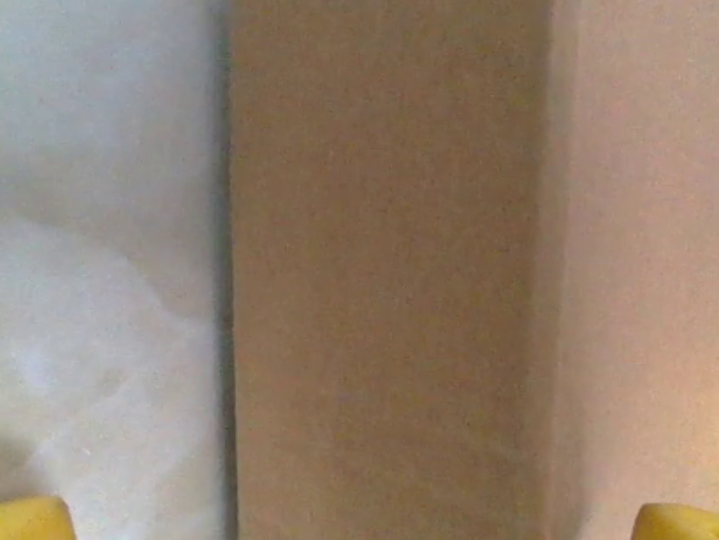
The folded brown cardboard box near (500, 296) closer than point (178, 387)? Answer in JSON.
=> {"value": true}
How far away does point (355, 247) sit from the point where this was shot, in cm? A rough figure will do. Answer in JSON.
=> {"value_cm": 9}
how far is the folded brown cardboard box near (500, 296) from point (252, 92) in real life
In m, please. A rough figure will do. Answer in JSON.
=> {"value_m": 0.05}
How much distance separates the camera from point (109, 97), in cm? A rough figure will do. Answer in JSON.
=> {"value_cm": 9}
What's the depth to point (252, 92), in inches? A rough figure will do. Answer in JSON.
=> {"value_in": 4}
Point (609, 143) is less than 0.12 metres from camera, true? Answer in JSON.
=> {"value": true}
